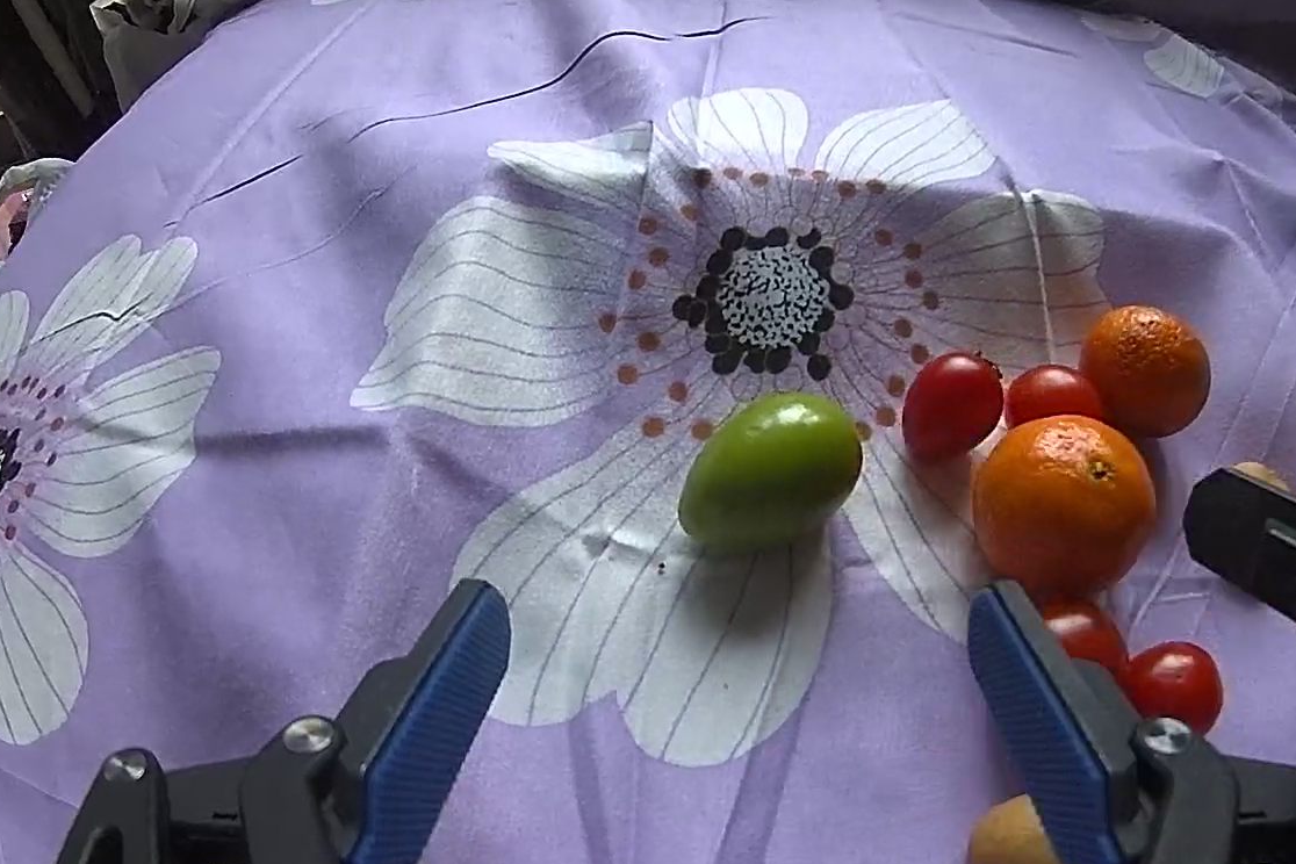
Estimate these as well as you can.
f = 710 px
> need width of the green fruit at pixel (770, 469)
32mm
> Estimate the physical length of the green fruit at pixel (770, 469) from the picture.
46mm
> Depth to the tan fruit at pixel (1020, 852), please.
112mm
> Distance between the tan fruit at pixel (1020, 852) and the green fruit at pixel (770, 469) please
98mm
